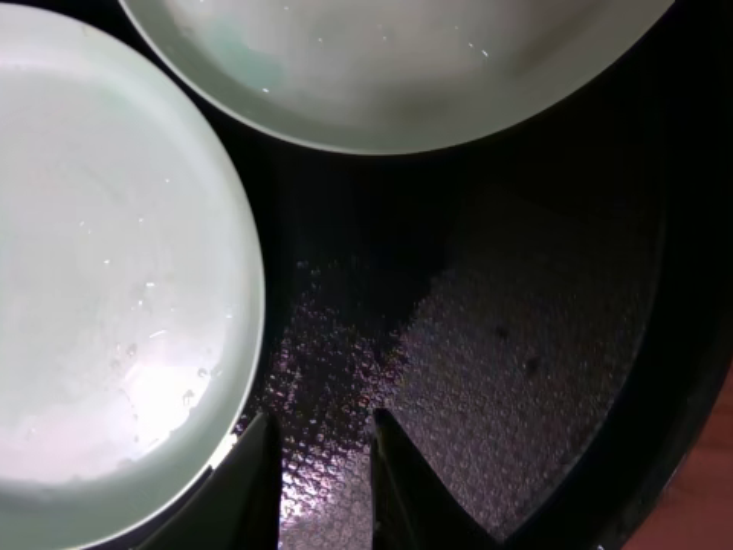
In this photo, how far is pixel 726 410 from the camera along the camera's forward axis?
18.5 centimetres

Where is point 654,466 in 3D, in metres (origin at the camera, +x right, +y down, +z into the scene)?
(0.094, 0.063, 0.173)

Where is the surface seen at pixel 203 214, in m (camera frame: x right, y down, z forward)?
(-0.056, -0.021, 0.166)

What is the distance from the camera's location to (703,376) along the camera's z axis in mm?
171

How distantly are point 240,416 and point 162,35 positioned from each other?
0.427ft

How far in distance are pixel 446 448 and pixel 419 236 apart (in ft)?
0.247

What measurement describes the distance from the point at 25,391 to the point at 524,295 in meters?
0.183

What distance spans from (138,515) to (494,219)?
158 millimetres

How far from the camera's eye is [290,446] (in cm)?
17.6

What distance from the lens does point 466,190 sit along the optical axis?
0.558 ft

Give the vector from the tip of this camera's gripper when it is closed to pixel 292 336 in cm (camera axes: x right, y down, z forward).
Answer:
(-1.6, -1.3, 7.9)

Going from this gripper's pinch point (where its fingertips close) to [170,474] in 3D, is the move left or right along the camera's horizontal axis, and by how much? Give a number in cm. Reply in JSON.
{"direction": "left", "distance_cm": 5.9}

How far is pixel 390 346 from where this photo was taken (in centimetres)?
17.4

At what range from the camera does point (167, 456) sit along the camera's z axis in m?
0.173

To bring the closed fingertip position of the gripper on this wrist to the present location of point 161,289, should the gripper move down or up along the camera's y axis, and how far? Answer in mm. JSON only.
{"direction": "up", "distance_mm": 29}

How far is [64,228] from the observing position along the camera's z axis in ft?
0.545

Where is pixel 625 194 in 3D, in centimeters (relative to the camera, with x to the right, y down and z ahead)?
(8.4, -2.6, 17.1)

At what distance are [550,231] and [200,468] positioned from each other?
0.142 meters

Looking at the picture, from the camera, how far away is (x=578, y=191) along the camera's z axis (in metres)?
0.171

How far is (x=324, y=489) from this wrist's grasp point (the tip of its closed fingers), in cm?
9.5

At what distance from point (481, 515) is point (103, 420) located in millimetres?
141

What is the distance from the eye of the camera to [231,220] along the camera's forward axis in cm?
16.6
